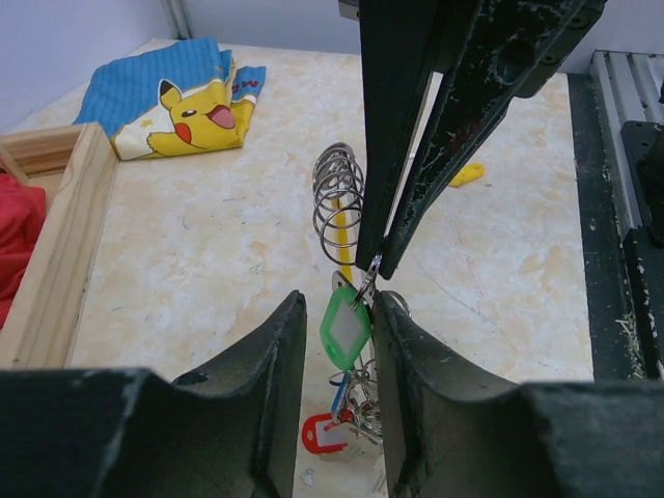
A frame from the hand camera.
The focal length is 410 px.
With depth measured from the camera, does `depth(the red tag at (322, 436)) > depth(the green tag at (347, 326))` hold? Return JSON. -> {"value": "yes"}
If your eyes travel up the frame, which of the green tag at (347, 326) or the red tag at (322, 436) is the final one they meet? Return JSON. -> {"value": "the green tag"}
If this photo were flipped upside down, would the green tag at (347, 326) appear above the red tag at (322, 436)? Return JSON. -> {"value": "no"}
Would the red tag at (322, 436) need a longer hook than the green tag at (347, 326) to pull it in to the camera? Return JSON. -> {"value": "yes"}
